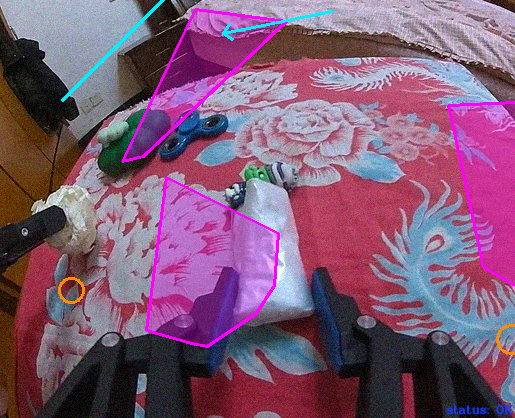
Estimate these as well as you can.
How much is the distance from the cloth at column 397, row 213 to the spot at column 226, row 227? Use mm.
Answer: The direct distance between the cloth at column 397, row 213 and the spot at column 226, row 227 works out to 108 mm.
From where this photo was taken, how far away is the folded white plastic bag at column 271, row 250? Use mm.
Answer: The range from the camera to the folded white plastic bag at column 271, row 250 is 115 mm.
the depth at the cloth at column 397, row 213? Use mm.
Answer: The camera is separated from the cloth at column 397, row 213 by 135 mm.
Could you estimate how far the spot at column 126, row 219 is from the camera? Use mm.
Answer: The depth at the spot at column 126, row 219 is 199 mm.
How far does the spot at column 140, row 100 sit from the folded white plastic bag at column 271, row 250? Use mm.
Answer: The vector from the folded white plastic bag at column 271, row 250 to the spot at column 140, row 100 has a length of 2039 mm.
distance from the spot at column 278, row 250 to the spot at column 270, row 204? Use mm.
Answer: Measured in 3D, the distance from the spot at column 278, row 250 to the spot at column 270, row 204 is 26 mm.
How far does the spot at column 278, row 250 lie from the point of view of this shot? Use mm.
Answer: From where the picture was taken, the spot at column 278, row 250 is about 116 mm away.
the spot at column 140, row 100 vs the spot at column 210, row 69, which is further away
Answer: Of the spot at column 140, row 100 and the spot at column 210, row 69, the one sitting further away is the spot at column 140, row 100.
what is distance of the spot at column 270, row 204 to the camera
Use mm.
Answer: By my estimate, the spot at column 270, row 204 is 131 mm from the camera.
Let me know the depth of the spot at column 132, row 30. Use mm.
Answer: Looking through the camera, the spot at column 132, row 30 is about 1329 mm away.
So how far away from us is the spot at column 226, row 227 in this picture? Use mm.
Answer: The distance between the camera and the spot at column 226, row 227 comes out to 164 mm.
